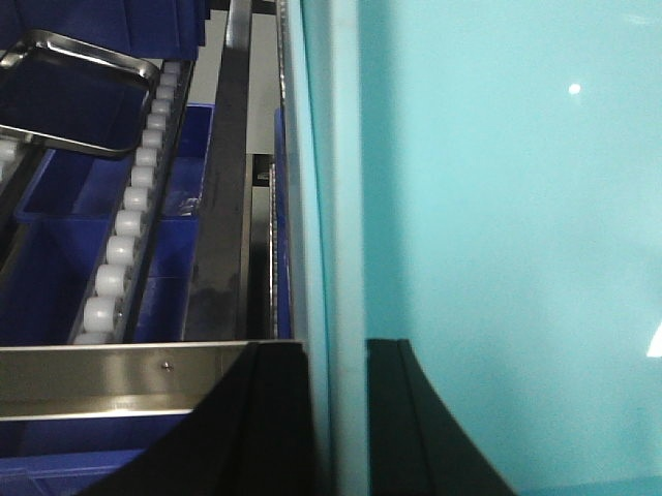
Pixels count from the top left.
> From this vantage point, how far off is the metal tray at (72, 93)? Give it in inches. Just the number.
24
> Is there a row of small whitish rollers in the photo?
Yes, a row of small whitish rollers is visible.
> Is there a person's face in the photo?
No, there isn't.
> 40 inches — is the spot at (155, 52) closer than that to the camera?
yes
> What's the distance from my viewpoint to the spot at (643, 416)? Give it in inches. Just the number.
8
> Which is nearer in depth, the pale blue bin at (497, 207) or the spot at (55, 385)?
pale blue bin at (497, 207)
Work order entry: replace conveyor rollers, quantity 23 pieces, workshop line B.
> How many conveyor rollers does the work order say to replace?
The work order says to replace 23 pieces.
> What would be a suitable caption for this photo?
Gripper at a container's edge
